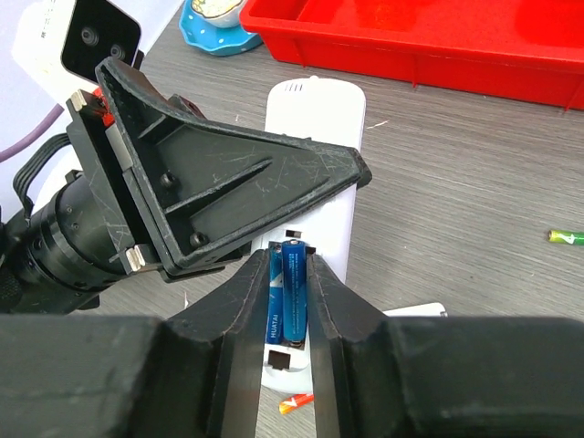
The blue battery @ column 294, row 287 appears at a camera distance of 145 millimetres.
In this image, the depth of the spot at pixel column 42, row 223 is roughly 174 millimetres.
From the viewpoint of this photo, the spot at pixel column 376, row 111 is 405 millimetres away.
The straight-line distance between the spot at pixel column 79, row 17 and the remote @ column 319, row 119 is 129 millimetres.
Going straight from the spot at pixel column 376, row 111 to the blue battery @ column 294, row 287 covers 315 millimetres.
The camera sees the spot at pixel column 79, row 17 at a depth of 171 millimetres.
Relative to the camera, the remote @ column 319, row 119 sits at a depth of 149 millimetres.
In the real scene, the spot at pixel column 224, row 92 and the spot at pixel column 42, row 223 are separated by 364 millimetres, point to point.
